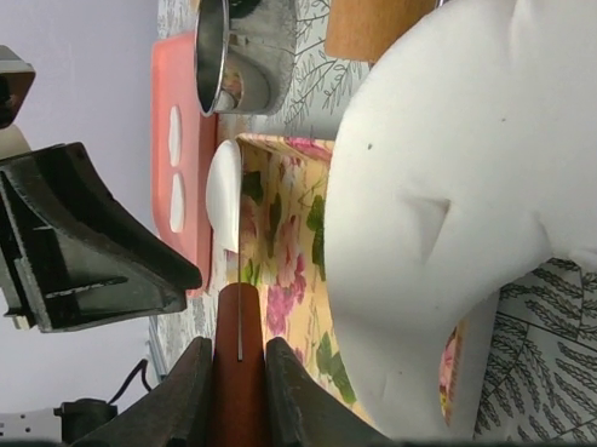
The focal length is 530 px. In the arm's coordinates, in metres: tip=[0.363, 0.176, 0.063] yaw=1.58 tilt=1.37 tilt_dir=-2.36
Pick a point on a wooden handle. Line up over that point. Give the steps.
Wooden handle: pixel (374, 10)
Spot straight below the gripper: (340, 339)
Error right in the image ~ 0.011 m
Error up in the image ~ 0.091 m
Image right, in the arm's axes = (cos(yaw), sin(yaw)) = (cos(1.58), sin(1.58)) = (-0.009, 1.000)
Image up, in the arm's axes = (-sin(yaw), cos(yaw)) = (-1.000, -0.009)
Move = error right * image right + error up * image up = 0.011 * (-0.009, 1.000) + 0.091 * (-1.000, -0.009) = (-0.091, 0.010) m
Goal = tip + move = (0.363, 0.176) + (-0.091, 0.010) = (0.272, 0.186) m
Length of the move = sqrt((-0.091)**2 + 0.010**2) = 0.092 m
Lined up before the move (within 0.02 m)? 0.092 >= 0.02, so no
